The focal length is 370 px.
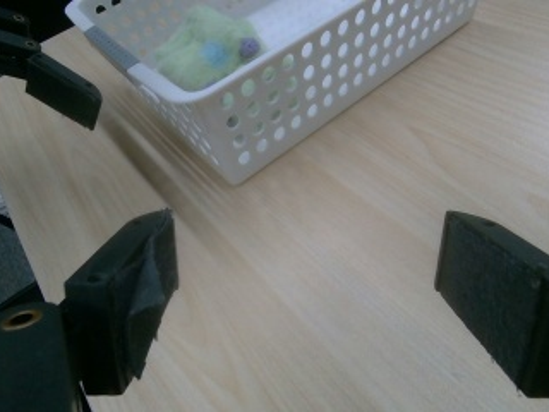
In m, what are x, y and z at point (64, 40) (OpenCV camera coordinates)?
(-0.257, -0.203, 0.451)

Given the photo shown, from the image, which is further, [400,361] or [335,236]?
[335,236]

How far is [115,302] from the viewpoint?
65mm

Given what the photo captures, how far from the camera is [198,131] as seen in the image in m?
0.23

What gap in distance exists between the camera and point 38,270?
251mm

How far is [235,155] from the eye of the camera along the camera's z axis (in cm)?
23.8

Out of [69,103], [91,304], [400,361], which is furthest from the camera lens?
[69,103]

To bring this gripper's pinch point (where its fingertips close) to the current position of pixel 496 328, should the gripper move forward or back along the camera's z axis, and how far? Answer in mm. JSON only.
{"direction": "back", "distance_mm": 34}

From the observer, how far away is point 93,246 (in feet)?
0.84

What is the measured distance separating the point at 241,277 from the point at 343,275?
2.36 inches

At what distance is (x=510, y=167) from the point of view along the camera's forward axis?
229mm

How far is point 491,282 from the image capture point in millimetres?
80

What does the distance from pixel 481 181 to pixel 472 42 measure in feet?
0.49

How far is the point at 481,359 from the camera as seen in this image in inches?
6.74

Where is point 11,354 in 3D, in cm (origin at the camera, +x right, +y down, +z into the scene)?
(-3.9, 2.2, 5.4)

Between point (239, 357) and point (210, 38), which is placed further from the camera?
point (210, 38)

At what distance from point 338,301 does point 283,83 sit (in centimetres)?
13.1

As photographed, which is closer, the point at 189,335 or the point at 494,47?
the point at 189,335

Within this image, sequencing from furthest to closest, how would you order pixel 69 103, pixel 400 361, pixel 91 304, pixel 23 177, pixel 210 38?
pixel 23 177
pixel 210 38
pixel 69 103
pixel 400 361
pixel 91 304

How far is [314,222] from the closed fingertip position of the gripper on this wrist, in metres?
0.12

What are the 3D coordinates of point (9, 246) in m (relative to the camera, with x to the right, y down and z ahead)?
(-0.797, 0.121, 1.104)

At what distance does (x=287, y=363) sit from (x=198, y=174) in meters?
0.15

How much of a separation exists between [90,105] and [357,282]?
17.5 centimetres

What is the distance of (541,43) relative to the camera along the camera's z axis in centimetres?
29.0

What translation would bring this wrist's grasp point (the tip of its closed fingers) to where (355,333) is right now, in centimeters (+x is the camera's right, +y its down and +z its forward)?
(3.3, 5.6, 7.7)

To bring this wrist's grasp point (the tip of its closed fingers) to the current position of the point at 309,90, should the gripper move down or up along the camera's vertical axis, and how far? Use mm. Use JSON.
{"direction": "up", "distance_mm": 85}

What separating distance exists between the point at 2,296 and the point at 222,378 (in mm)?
1097
